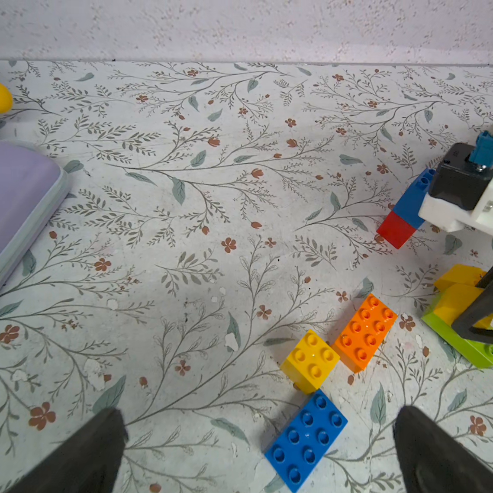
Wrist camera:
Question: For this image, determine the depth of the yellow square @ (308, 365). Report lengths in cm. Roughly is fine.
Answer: 23 centimetres.

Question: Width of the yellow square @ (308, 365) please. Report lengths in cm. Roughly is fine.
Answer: 3 centimetres.

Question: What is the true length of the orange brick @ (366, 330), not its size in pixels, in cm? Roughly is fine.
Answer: 6 centimetres.

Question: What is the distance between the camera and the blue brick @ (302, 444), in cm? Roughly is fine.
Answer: 22 centimetres.

